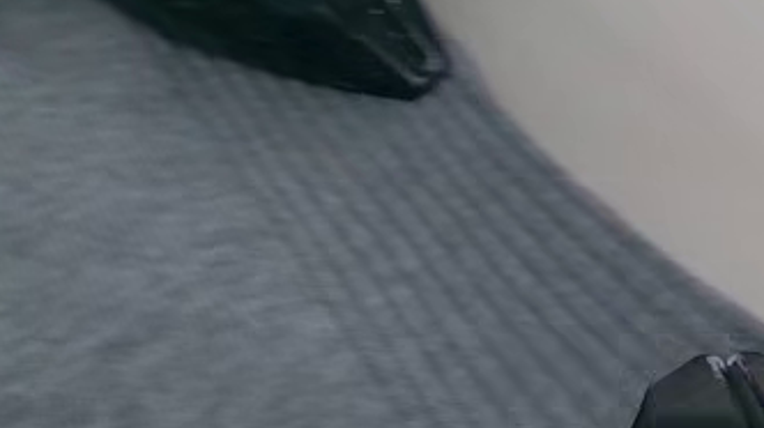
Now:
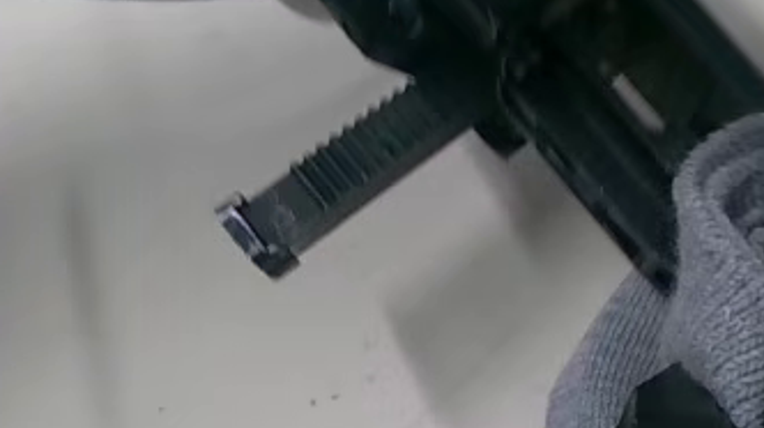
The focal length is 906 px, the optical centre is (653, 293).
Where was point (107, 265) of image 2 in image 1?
out of view
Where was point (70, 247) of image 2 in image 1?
out of view
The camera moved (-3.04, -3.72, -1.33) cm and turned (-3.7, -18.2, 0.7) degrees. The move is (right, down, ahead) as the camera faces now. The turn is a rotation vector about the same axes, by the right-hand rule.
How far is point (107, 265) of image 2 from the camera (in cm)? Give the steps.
Same point in image 1: out of view, so can't triangulate
Depth by eye ≈ 22.3 cm
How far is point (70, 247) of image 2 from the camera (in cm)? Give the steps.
Same point in image 1: out of view, so can't triangulate
Depth by eye ≈ 22.9 cm
